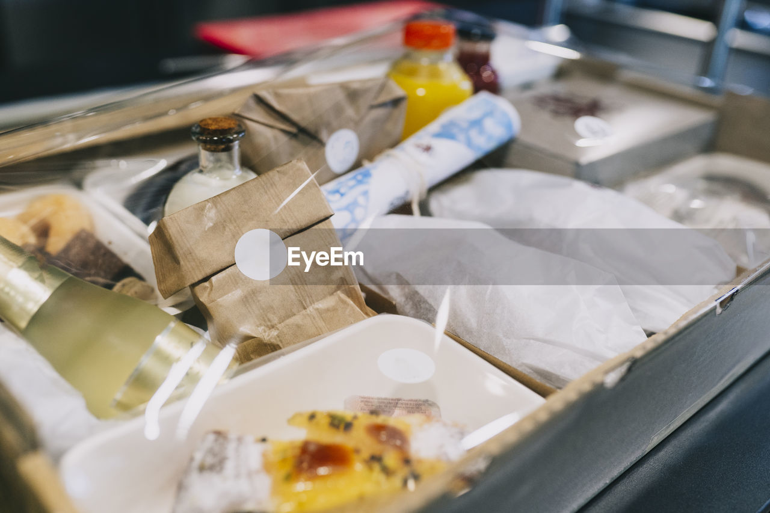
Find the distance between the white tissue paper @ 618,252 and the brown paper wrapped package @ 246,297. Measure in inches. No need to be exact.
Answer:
Approximately 8 inches
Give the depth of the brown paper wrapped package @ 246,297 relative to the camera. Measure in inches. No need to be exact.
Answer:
Approximately 15 inches
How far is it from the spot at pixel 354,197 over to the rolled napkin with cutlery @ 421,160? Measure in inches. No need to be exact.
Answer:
Approximately 2 inches
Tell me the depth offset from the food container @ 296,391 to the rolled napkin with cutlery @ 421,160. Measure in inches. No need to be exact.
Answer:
Approximately 5 inches
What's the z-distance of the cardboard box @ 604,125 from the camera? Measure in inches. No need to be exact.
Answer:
Approximately 23 inches
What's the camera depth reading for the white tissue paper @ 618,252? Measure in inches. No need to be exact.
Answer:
Approximately 18 inches
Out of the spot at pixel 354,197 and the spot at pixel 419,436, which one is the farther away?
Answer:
The spot at pixel 354,197
